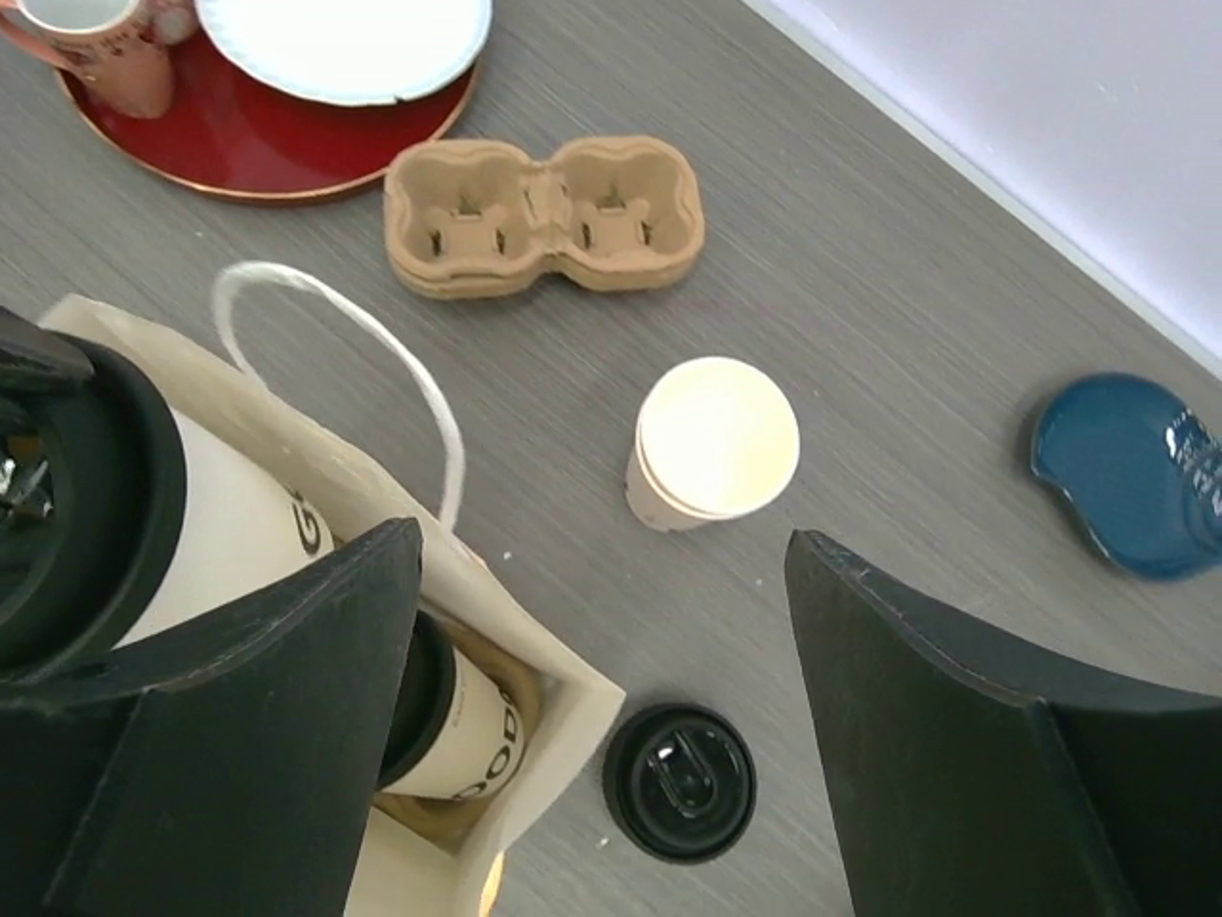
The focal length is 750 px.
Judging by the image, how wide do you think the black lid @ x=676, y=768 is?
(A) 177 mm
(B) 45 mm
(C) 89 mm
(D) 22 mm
(C) 89 mm
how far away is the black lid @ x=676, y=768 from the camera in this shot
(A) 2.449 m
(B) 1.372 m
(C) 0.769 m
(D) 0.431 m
(D) 0.431 m
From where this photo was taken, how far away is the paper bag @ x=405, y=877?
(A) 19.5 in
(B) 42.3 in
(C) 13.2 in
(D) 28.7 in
(C) 13.2 in
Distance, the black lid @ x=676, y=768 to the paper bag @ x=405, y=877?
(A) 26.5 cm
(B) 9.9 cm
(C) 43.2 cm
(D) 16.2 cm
(D) 16.2 cm
